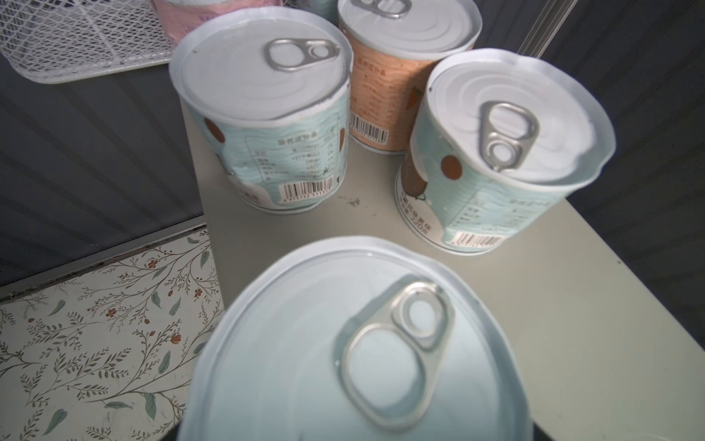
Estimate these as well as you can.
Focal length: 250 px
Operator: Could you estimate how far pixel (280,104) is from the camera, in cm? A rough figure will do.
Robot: around 10 cm
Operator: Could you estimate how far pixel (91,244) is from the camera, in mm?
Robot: around 481 mm
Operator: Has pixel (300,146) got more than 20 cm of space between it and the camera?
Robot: no
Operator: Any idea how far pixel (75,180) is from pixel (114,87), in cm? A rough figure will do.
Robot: around 17 cm
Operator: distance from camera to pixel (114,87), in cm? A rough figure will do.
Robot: around 31 cm
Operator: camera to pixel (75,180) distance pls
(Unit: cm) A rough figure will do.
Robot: around 37 cm
